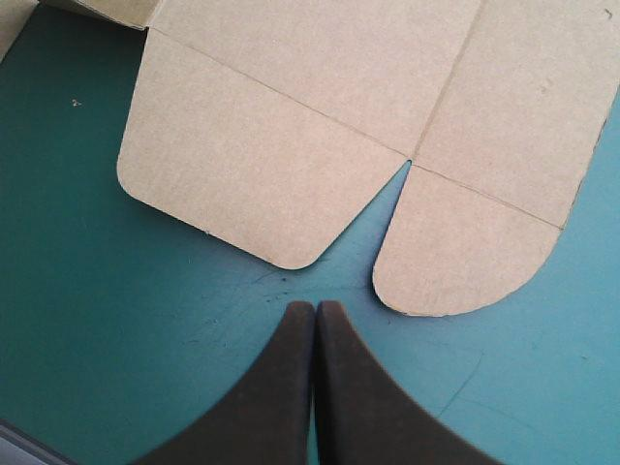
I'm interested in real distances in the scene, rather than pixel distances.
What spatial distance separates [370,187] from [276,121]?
2.72 inches

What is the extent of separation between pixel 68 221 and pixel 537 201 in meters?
0.279

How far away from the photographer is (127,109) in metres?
0.301

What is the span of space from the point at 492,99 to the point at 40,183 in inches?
11.01

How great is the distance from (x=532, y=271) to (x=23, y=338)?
0.968 ft

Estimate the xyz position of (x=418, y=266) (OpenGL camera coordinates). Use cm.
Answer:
(6.4, -3.3, -27.8)

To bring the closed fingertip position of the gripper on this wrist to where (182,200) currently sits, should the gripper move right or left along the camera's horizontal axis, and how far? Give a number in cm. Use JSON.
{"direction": "left", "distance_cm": 7.5}

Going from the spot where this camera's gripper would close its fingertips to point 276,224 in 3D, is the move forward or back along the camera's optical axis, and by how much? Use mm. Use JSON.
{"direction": "forward", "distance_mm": 157}

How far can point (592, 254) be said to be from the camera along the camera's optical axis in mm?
287

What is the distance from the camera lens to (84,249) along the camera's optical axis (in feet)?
0.935

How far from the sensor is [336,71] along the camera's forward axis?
11.63 inches

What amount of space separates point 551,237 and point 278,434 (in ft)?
0.865

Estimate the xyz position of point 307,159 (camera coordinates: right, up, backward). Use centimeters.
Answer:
(-0.1, 3.0, -28.5)

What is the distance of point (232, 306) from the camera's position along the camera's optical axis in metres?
0.280

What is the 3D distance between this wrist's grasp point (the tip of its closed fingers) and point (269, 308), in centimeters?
16.1

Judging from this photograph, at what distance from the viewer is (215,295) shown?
281 millimetres

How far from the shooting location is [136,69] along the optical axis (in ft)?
1.005

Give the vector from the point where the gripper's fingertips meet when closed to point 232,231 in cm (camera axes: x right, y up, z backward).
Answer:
(-4.6, 2.0, -15.5)

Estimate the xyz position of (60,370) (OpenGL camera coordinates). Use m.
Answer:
(-0.140, -0.091, -0.273)

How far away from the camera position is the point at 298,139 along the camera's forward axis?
287mm

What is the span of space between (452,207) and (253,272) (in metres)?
0.124

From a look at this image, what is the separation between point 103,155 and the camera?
0.970 feet
